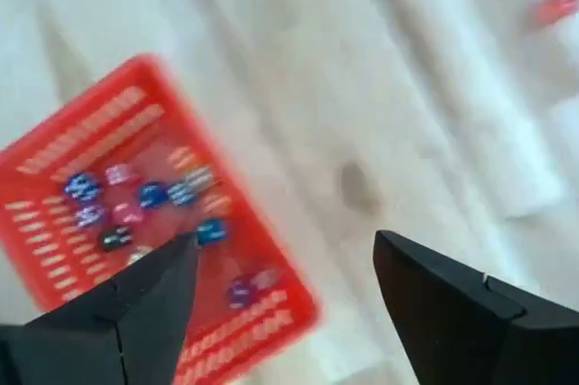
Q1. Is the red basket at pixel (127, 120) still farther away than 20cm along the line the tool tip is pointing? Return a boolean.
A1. false

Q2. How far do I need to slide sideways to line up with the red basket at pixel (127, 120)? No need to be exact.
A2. 9cm to the left to line up with the red basket at pixel (127, 120).

